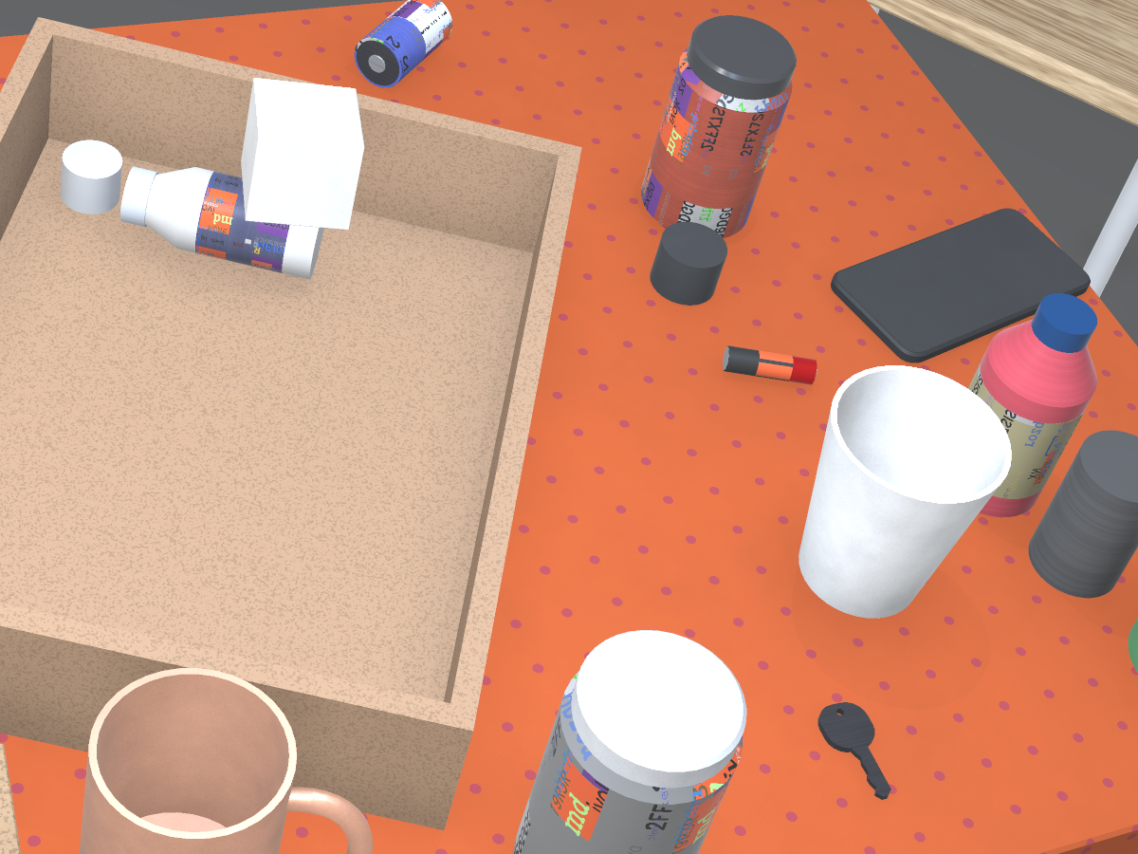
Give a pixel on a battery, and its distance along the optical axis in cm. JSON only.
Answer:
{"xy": [769, 365], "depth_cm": 121.5}

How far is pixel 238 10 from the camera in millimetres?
2682

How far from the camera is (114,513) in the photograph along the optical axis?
1062 millimetres

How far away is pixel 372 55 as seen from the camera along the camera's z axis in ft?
4.32

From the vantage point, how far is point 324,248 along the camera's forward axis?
1220mm

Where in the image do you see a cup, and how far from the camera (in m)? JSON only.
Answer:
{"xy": [914, 451], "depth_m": 1.124}

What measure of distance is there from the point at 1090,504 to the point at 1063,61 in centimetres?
110.9

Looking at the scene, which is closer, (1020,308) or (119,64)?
(119,64)

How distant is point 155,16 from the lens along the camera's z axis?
2.64 metres

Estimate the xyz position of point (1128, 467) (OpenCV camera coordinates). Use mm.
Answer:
(283, 20, 1122)

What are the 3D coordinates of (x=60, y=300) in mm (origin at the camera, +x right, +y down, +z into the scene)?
(-264, -66, 1152)

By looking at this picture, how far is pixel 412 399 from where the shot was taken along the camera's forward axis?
1.16 metres

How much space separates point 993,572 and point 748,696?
17.1 centimetres

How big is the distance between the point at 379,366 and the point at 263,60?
0.26m

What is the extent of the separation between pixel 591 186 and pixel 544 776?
1.581 ft

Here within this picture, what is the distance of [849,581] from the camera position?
109.8cm

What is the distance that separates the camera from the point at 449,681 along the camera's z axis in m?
1.00

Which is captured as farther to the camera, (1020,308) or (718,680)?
(1020,308)

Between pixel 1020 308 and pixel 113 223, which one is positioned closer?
pixel 113 223
